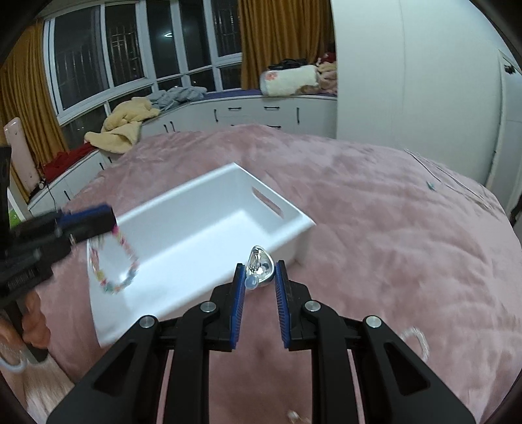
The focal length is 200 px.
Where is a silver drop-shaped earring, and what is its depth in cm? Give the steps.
Position in the image: (259, 266)
Edges: (258, 287), (261, 246)
Size in the image = √((261 − 258)² + (287 − 246)²) = 41 px
True size ≈ 2.6 cm
Depth = focal length × true size / size in the image = 200 × 2.6 / 41 = 12.7 cm
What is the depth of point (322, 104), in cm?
126.0
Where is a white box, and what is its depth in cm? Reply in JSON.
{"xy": [293, 230], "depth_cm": 23.2}
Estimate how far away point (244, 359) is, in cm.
20.7
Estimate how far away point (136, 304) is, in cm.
25.9
